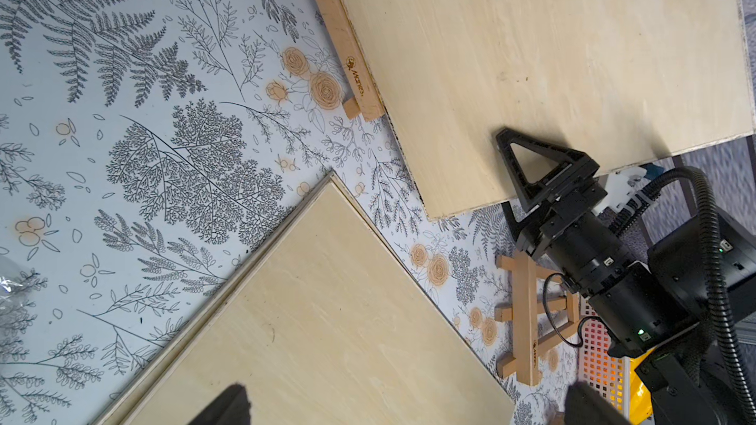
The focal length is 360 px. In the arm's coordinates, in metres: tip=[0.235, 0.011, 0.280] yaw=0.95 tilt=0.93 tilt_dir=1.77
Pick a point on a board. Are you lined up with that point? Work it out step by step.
Board: at (543, 7)
Spot straight below the gripper: (182, 305)
Gap right in the picture ≈ 0.198 m
Gap up in the picture ≈ 0.227 m
Picture right, in the arm's axes = (cos(yaw), sin(yaw)) = (cos(0.95), sin(0.95)) = (0.582, 0.813)
Picture up, in the arm's axes = (-sin(yaw), cos(yaw)) = (-0.813, 0.582)
Move = gap right × picture right + gap up × picture up = 0.198 × (0.582, 0.813) + 0.227 × (-0.813, 0.582) = (-0.069, 0.293) m
New position = tip + move = (0.235, 0.011) + (-0.069, 0.293) = (0.166, 0.304) m
Length of the move = √((-0.069)² + 0.293²) = 0.301 m
Lined up (within 0.02 m)? 0.301 ≥ 0.02, so no
